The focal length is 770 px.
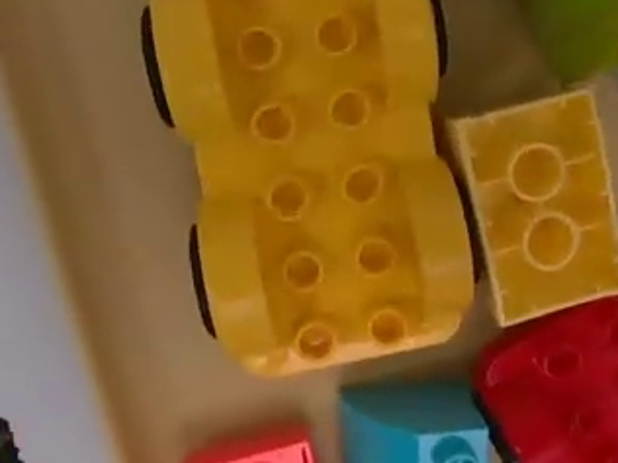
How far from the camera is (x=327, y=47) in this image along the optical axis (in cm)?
15.0

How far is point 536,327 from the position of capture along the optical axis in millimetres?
179

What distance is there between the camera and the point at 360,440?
7.34 inches

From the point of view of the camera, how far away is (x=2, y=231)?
0.621ft

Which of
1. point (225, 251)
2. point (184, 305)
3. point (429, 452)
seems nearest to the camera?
point (225, 251)

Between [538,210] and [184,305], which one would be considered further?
[184,305]

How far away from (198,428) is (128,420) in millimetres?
17

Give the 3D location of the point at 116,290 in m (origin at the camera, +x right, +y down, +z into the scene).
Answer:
(-0.046, 0.014, 0.190)

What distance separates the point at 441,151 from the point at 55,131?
0.09 meters

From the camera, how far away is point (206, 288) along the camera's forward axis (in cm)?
15.3

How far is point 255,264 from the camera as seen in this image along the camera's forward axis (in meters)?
0.15

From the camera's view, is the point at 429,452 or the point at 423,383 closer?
the point at 429,452

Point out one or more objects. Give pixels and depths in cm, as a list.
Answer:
- small yellow block (540,211): 16.5 cm
- tan tray (145,360): 19.3 cm

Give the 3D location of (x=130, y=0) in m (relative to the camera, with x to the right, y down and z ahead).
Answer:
(-0.041, -0.054, 0.179)

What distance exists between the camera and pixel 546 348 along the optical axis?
0.572 ft

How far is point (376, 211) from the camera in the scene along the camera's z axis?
0.15 meters

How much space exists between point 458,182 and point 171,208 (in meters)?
0.07
